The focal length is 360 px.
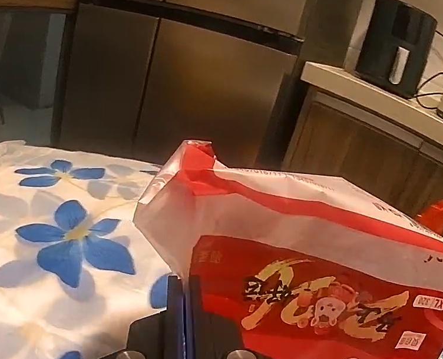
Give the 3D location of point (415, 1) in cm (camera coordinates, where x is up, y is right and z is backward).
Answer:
(67.3, 73.9, -110.7)

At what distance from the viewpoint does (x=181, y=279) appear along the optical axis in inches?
4.74

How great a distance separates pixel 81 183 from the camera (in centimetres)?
36.4

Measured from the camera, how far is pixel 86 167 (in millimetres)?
414

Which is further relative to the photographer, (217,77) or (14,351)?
(217,77)

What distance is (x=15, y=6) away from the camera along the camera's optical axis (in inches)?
33.15

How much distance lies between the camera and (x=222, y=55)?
2.687 ft

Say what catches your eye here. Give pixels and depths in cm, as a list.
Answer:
- red-and-white pack [310,268]: 12.9 cm

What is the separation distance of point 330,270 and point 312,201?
1.13 inches

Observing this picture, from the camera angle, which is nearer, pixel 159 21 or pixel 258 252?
pixel 258 252

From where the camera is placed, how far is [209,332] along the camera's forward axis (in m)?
0.089

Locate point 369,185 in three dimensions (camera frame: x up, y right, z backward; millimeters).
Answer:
(-11, 373, -862)

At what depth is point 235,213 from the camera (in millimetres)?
118

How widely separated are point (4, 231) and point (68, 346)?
122 mm

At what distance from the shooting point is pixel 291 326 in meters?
0.133

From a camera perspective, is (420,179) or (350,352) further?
(420,179)

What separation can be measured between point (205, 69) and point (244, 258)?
782 millimetres

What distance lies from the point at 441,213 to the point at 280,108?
1.937 ft
